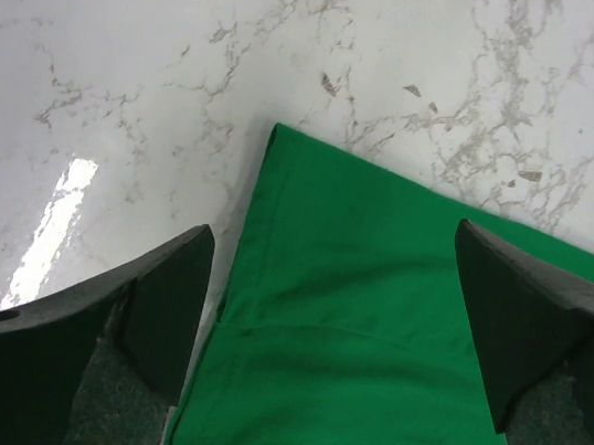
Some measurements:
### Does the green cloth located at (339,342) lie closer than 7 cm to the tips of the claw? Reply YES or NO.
NO

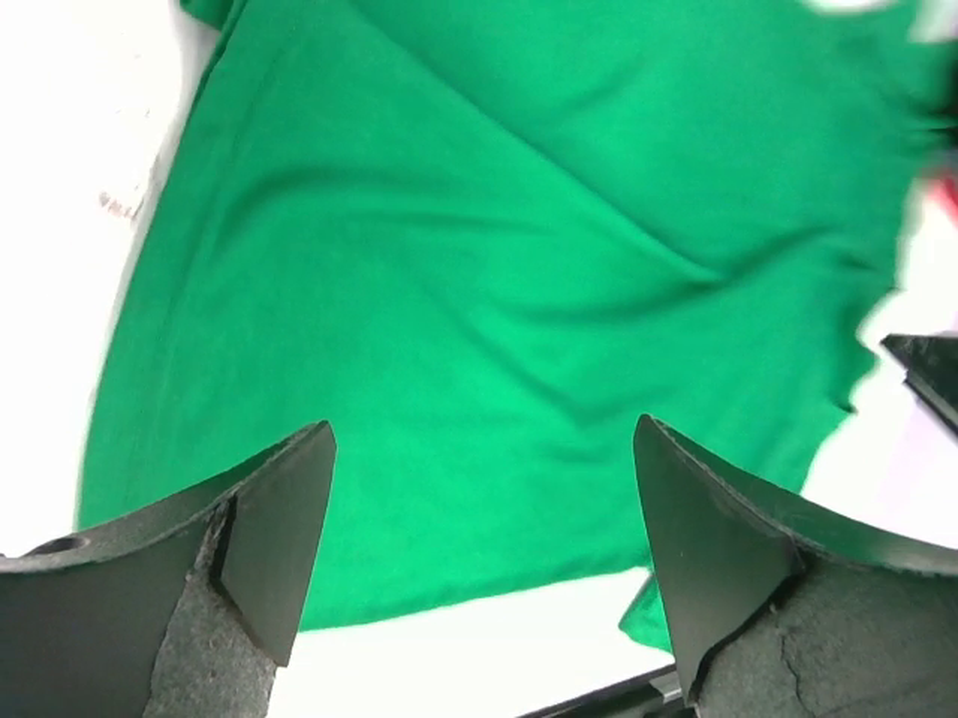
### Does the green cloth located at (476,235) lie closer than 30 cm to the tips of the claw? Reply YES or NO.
YES

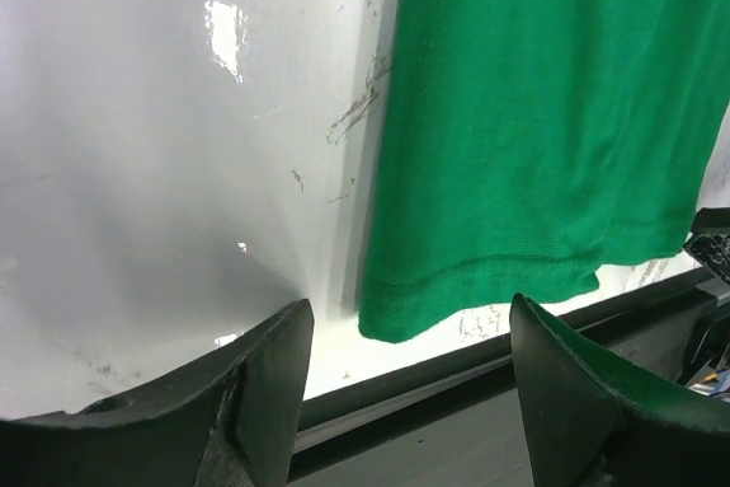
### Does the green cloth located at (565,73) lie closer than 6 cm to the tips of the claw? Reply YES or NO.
NO

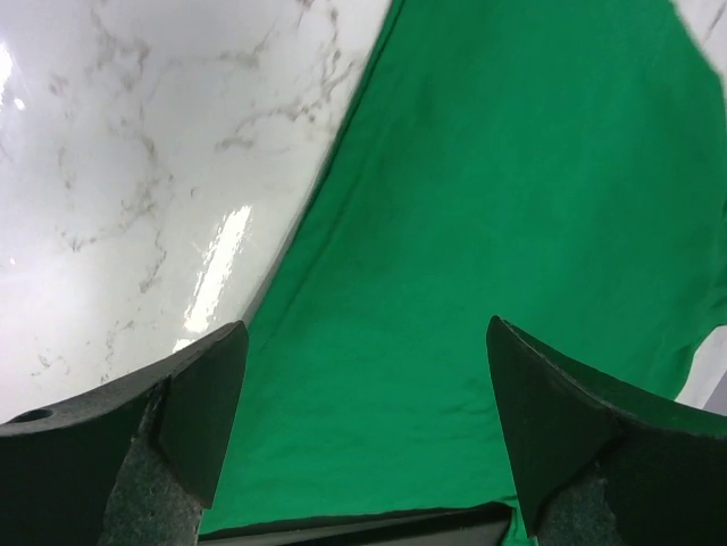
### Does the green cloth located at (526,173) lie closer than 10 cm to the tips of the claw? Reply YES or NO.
NO

